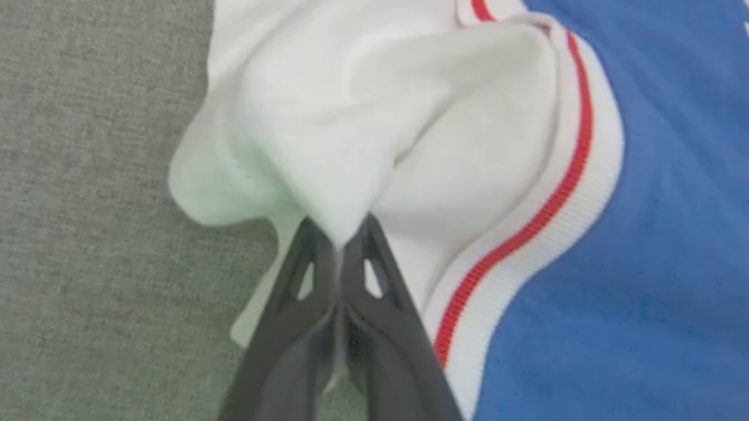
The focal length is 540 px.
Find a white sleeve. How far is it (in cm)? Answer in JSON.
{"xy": [378, 111], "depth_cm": 11.1}
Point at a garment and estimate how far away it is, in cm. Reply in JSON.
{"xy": [636, 49], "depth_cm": 14.7}
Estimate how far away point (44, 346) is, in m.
0.120
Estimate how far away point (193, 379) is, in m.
0.123
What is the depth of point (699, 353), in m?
0.130
